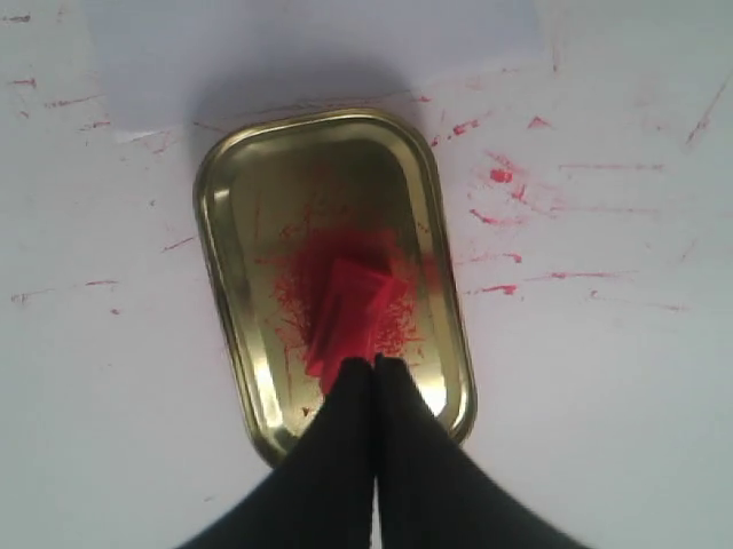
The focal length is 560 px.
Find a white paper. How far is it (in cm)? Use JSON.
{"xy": [181, 62], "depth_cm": 20.0}
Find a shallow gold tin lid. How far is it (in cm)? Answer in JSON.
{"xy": [283, 180], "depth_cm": 20.4}
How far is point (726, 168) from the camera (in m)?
0.198
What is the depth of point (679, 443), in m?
0.212
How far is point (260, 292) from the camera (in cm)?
21.0
